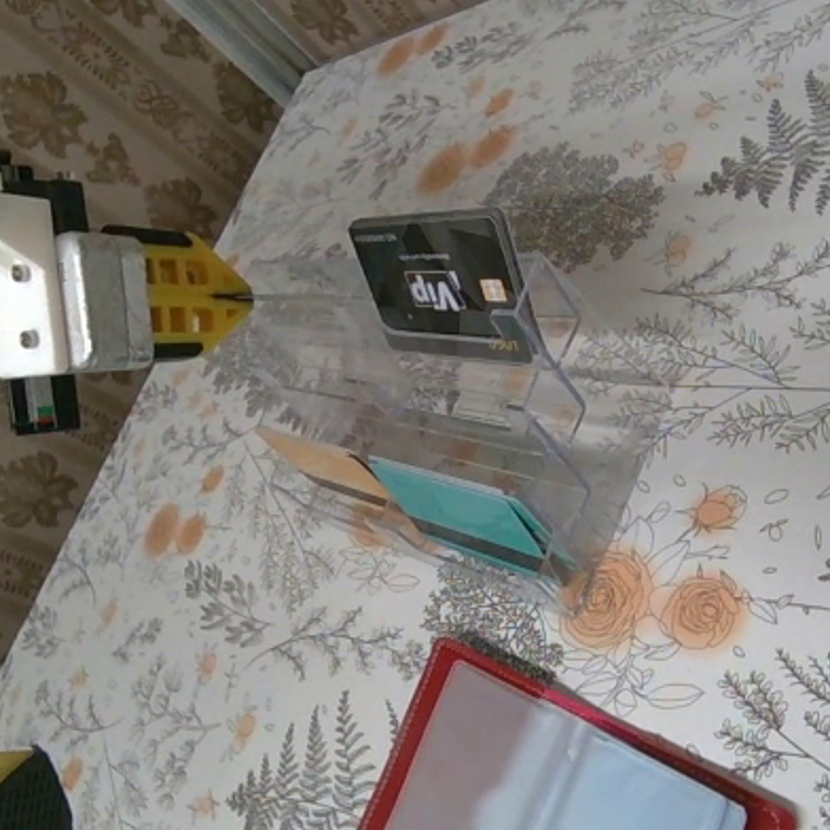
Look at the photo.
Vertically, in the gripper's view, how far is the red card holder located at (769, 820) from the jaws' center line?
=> Down 127 mm.
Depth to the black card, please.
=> 301 mm.
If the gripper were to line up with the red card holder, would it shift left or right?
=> Right.
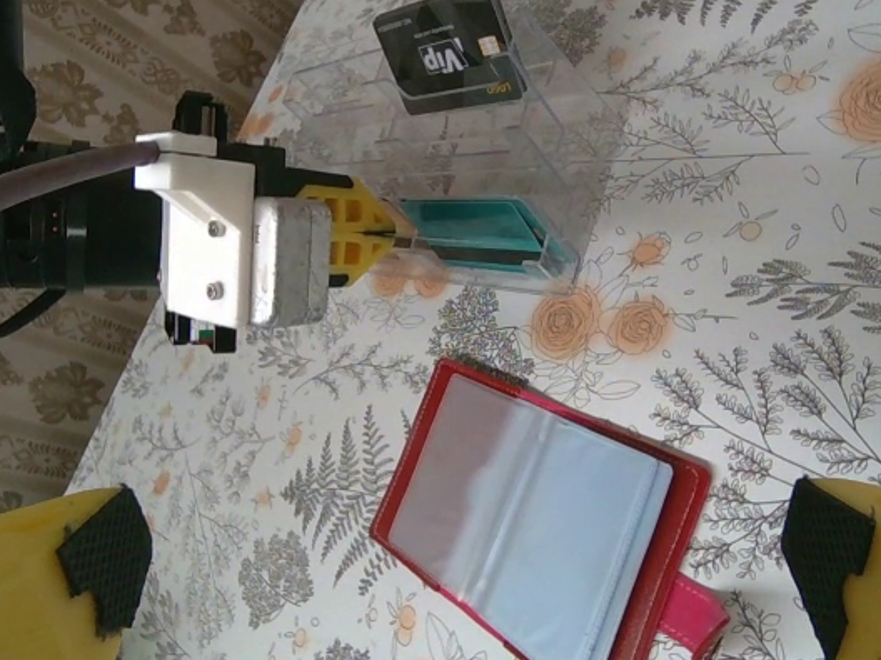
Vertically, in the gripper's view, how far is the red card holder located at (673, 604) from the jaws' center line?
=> Down 146 mm.
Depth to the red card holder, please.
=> 242 mm.
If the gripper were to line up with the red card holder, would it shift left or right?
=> Right.
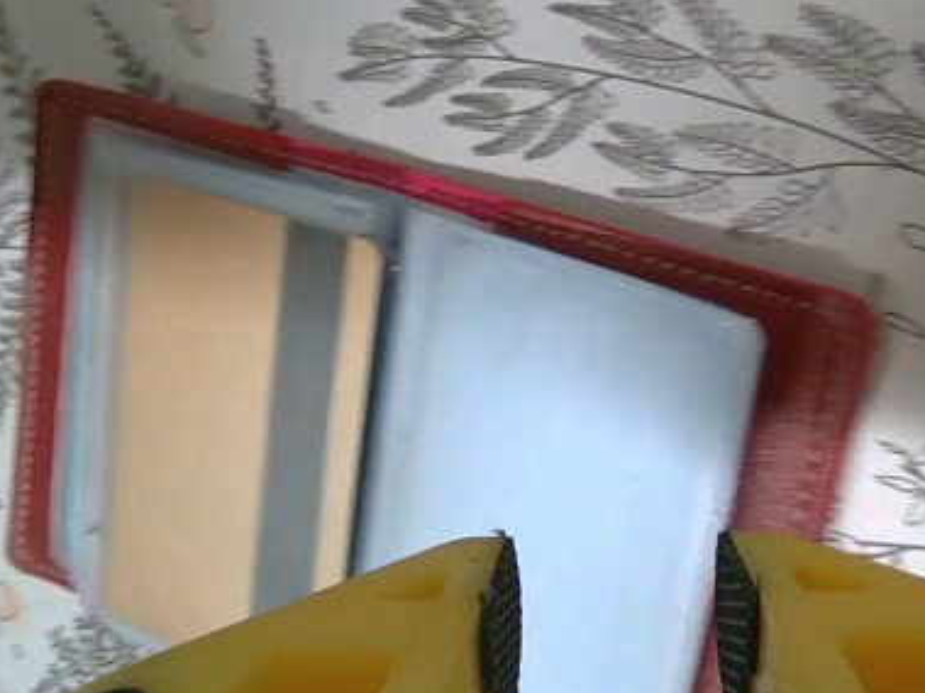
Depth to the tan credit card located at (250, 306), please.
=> 159 mm.
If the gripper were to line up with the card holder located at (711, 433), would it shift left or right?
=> Right.
